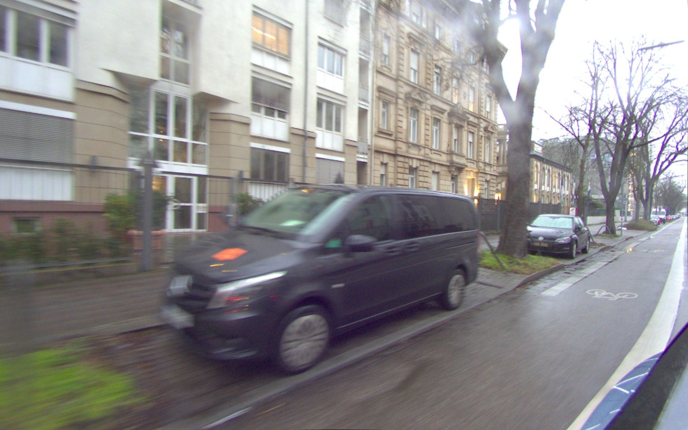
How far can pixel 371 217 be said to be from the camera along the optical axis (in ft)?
16.7

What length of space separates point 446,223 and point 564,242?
848cm

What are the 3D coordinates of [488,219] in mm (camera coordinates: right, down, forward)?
(7967, 429, 18967)

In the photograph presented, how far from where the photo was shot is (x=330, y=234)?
3.70m

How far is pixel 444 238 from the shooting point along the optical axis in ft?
17.1

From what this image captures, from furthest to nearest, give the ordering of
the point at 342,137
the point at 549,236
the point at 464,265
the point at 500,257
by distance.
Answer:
the point at 342,137, the point at 549,236, the point at 500,257, the point at 464,265

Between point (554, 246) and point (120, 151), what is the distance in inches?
588

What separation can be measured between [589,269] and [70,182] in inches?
597

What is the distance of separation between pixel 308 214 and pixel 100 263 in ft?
14.3

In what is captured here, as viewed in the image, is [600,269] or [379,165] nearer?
[600,269]

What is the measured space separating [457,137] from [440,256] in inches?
1019

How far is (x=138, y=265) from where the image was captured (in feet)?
22.9

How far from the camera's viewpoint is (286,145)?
1659 centimetres

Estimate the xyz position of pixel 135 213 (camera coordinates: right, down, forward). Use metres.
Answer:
(-3.96, 0.04, 6.91)

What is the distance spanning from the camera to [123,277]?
653cm

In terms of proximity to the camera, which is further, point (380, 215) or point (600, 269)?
point (600, 269)

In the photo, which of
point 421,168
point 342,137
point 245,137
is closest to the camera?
point 245,137

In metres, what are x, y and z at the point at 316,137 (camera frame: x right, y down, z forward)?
(-1.17, -3.56, 17.88)

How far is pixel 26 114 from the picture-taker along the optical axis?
1015 centimetres

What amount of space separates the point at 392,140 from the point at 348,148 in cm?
414

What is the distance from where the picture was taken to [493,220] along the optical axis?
19438 mm

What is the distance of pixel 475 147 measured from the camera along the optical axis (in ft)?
102

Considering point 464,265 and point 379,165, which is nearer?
point 464,265
